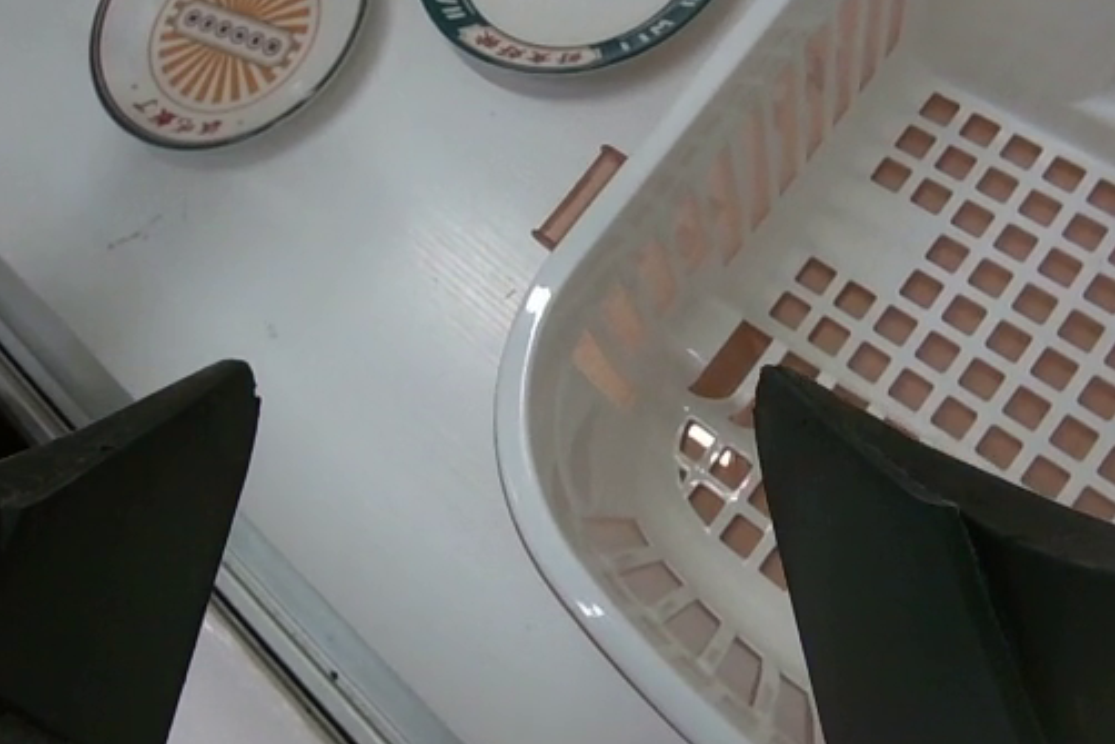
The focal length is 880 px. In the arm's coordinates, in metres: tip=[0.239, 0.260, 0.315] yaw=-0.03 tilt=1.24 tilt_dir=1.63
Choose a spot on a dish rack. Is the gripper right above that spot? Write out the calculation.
Dish rack: pixel (931, 189)
Where the gripper would land: (672, 518)
Offset right in the image ≈ 0.135 m
Offset up in the image ≈ 0.155 m
Image right, in the arm's axes = (cos(yaw), sin(yaw)) = (cos(-0.03), sin(-0.03)) = (1.000, -0.030)
Image up, in the arm's axes = (-sin(yaw), cos(yaw)) = (0.030, 1.000)
Move = offset right × image right + offset up × image up = 0.135 × (1.000, -0.030) + 0.155 × (0.030, 1.000) = (0.140, 0.151) m
Target = tip + move = (0.239, 0.260) + (0.140, 0.151) = (0.379, 0.411) m
Length of the move = √(0.140² + 0.151²) = 0.206 m
Lined up (within 0.02 m)? 0.206 ≥ 0.02, so no
